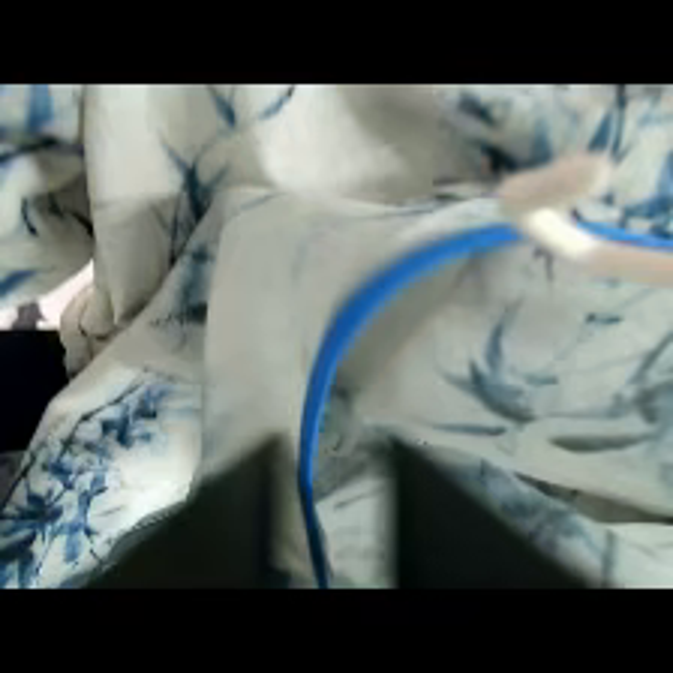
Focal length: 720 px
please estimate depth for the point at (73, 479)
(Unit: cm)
roughly 22.7 centimeters

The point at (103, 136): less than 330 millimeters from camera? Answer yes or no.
yes

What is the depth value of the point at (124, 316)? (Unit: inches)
roughly 8.2 inches

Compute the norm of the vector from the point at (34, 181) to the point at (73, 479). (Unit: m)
roughly 0.098 meters

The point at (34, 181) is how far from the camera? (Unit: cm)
roughly 17.2 centimeters

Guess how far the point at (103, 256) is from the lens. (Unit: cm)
roughly 18.6 centimeters

